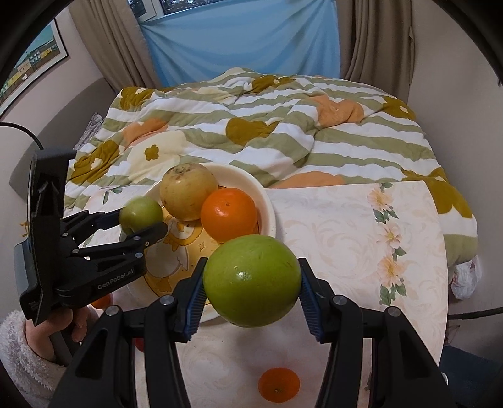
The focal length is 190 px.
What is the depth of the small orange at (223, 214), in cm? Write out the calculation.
Actual span ≈ 5.8 cm
Opposite edges: (201, 221), (255, 205)
Span in pixels = √((255 − 201)² + (221 − 205)²) = 56 px
Distance = focal length × actual span / span in pixels = 190 × 5.8 / 56 = 19.7 cm
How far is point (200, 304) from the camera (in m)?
0.087
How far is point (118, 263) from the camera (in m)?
0.121
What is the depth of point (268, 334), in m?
0.163
